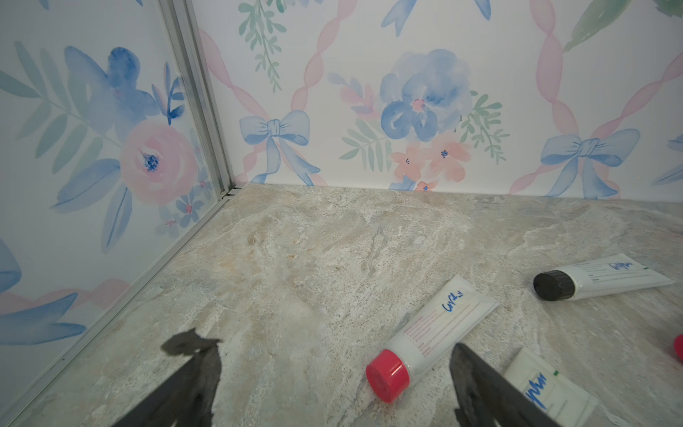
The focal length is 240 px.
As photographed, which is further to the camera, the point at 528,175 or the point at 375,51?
the point at 528,175

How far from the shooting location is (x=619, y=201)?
1.328ft

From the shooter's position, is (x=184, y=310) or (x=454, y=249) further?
(x=454, y=249)

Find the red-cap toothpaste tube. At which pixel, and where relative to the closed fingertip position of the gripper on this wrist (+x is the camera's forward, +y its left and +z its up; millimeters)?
[432,332], offset (103, -78, -41)

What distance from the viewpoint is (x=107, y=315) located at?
24.8 centimetres

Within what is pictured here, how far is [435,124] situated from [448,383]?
1.237 feet

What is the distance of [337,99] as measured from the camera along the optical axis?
1.410ft

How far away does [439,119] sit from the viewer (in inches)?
16.73

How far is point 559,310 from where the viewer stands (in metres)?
0.235

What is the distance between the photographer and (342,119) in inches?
17.47

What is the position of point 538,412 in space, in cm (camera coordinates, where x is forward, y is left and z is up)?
(6.3, -5.3, -4.9)

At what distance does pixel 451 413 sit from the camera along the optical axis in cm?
17.1

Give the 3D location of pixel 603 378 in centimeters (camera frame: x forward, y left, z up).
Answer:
(18.7, -20.8, -12.1)

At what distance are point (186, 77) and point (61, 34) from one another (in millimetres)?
173

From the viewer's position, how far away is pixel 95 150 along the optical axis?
28.4 centimetres

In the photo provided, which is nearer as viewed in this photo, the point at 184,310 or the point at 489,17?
the point at 184,310

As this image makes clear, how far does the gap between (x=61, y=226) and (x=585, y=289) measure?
544 mm

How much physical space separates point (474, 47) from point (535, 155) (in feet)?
0.699
